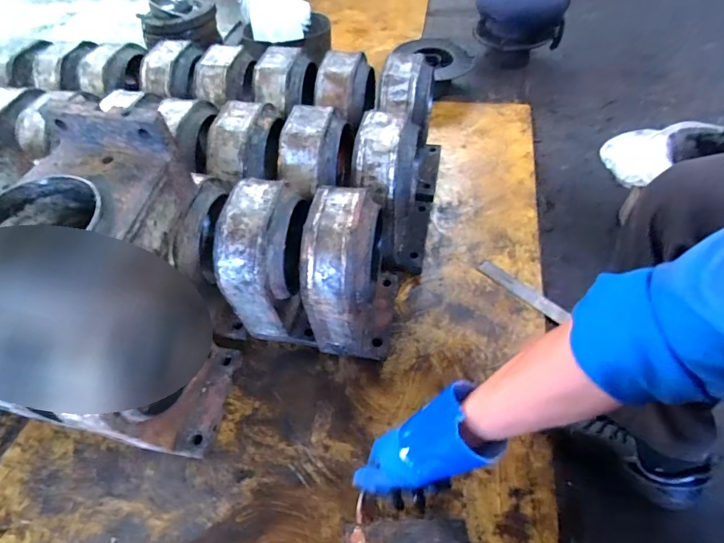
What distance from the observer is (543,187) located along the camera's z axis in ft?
3.762

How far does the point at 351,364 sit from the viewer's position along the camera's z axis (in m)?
0.830

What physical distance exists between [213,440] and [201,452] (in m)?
0.028

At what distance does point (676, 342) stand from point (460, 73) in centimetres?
130.0

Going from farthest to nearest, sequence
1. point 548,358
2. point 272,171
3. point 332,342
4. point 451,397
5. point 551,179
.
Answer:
point 551,179 > point 272,171 > point 332,342 > point 451,397 > point 548,358

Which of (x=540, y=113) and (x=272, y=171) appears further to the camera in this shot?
(x=540, y=113)

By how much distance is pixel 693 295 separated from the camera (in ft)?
1.074

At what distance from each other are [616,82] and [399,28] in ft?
3.039

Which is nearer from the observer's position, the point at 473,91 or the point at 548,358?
the point at 548,358

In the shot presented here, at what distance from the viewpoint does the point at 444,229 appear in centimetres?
105.4

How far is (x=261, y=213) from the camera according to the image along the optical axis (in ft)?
2.170

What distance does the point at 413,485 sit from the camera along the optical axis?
19.93 inches

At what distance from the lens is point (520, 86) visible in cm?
150.0

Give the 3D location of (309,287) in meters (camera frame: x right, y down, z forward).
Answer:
(-0.082, 0.024, 0.649)

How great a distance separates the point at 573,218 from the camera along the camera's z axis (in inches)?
42.78

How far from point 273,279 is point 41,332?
317 mm

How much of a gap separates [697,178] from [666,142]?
2.110 feet

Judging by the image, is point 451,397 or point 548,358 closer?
point 548,358

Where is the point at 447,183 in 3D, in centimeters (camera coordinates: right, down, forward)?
(22.9, -23.8, 115.1)

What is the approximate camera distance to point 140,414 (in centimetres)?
58.6

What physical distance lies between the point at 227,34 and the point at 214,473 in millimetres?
1807

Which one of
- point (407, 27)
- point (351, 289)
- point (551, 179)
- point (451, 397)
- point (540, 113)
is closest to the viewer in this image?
point (451, 397)

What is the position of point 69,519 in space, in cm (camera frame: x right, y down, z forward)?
(-48.7, 41.1, 68.2)
